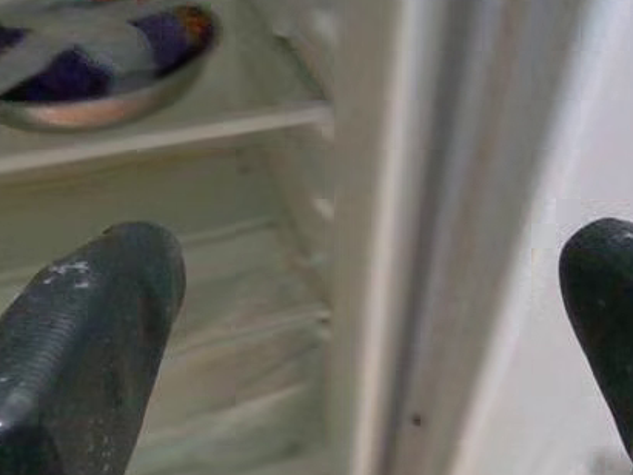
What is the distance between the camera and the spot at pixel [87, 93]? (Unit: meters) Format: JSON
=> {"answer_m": 0.346}
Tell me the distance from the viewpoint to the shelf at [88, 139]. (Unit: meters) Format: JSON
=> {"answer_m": 0.350}
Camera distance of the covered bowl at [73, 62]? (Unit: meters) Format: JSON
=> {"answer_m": 0.358}
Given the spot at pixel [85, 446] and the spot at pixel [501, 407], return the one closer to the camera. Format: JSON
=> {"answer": "spot at pixel [85, 446]"}
